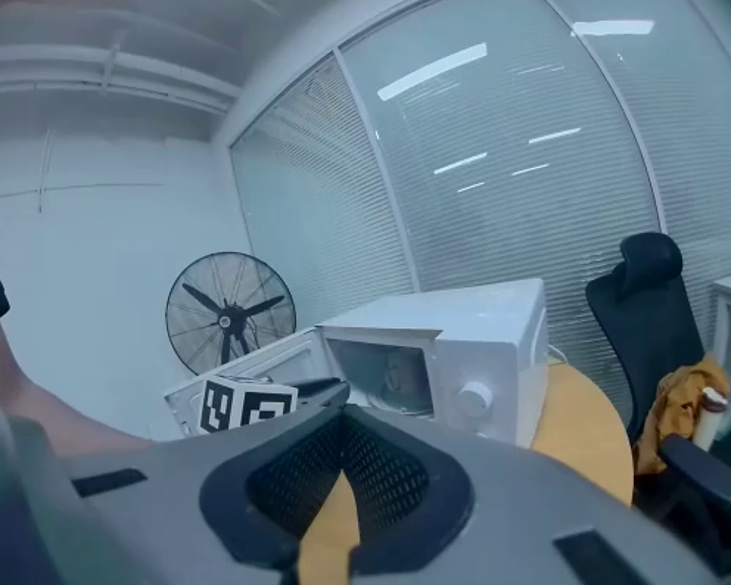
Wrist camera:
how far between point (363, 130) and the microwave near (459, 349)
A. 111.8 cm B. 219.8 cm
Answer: A
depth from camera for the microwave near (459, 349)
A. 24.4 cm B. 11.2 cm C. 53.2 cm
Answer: A
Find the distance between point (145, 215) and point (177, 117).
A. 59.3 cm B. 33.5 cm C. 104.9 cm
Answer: C
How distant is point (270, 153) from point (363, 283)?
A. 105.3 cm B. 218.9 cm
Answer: A
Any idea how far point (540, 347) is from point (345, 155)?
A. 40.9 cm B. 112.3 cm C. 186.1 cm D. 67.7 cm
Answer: B
